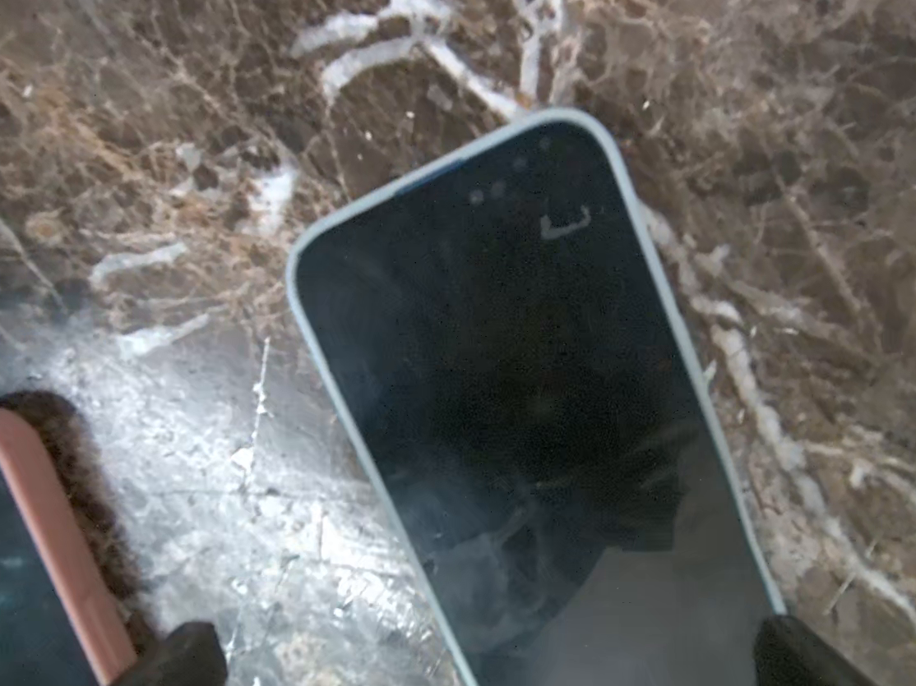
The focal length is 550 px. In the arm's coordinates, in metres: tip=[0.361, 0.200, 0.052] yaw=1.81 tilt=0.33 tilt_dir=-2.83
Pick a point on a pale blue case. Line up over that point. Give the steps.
Pale blue case: pixel (539, 460)
Going straight down, the gripper lands at: (485, 548)
Offset right in the picture: about 0.012 m
Offset up in the picture: about 0.020 m
Picture right, in the arm's axes = (cos(yaw), sin(yaw)) = (cos(1.81), sin(1.81)) = (-0.237, 0.972)
Picture up, in the arm's axes = (-sin(yaw), cos(yaw)) = (-0.972, -0.237)
Move = offset right * picture right + offset up * picture up = 0.012 * (-0.237, 0.972) + 0.020 * (-0.972, -0.237) = (-0.022, 0.007) m
Target = tip + move = (0.361, 0.200) + (-0.022, 0.007) = (0.339, 0.207) m
Distance to move = sqrt((-0.022)^2 + 0.007^2) = 0.023 m
Lined up already (within 0.02 m)? 0.023 >= 0.02, so no
